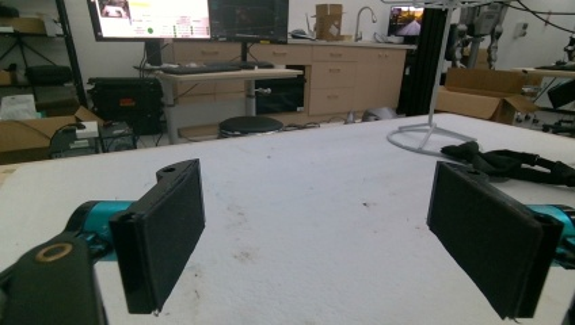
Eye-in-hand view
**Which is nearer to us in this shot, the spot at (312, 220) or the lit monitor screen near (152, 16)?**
The spot at (312, 220), it seems.

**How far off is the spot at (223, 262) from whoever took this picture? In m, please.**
Estimated at 0.211 metres.

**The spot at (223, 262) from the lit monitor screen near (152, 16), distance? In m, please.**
About 1.209 metres, straight-line.

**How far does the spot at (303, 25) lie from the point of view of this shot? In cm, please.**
It's roughly 257.3 centimetres from the lens.

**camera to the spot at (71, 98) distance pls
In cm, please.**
Maybe 226.2 centimetres.

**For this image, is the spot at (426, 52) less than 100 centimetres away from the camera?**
No.

